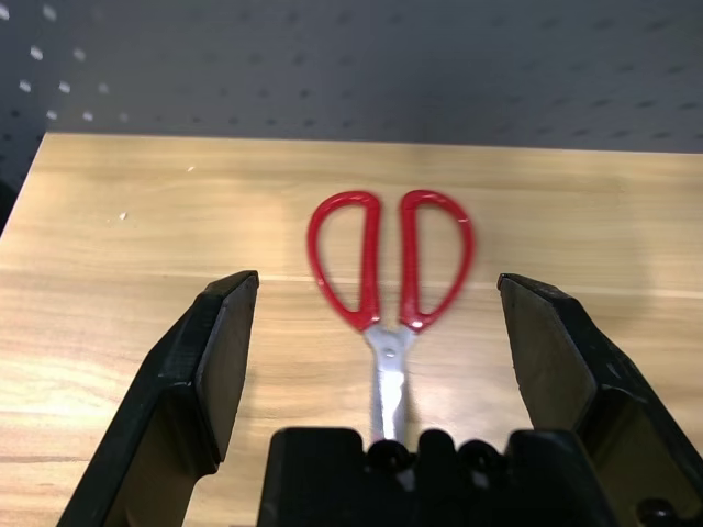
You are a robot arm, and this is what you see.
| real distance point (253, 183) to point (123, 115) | 0.09 m |
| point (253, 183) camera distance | 0.27 m |
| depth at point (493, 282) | 0.24 m |
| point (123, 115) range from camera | 0.26 m |
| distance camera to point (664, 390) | 0.21 m |
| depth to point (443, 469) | 0.06 m |
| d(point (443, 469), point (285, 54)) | 0.21 m |
